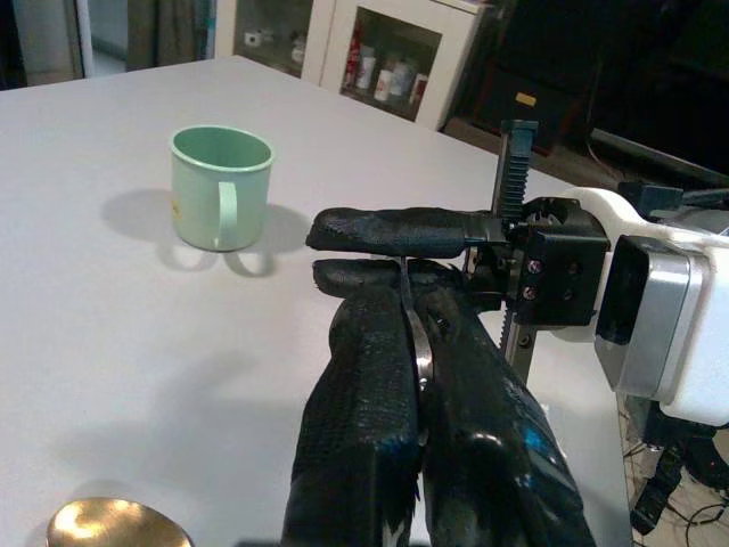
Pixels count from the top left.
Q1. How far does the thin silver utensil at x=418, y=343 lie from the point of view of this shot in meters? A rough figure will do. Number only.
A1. 0.07

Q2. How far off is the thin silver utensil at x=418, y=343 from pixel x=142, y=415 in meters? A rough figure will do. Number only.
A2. 0.25

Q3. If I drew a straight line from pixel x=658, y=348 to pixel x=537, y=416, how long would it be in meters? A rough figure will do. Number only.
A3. 0.07

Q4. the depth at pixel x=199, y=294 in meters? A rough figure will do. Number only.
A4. 0.35

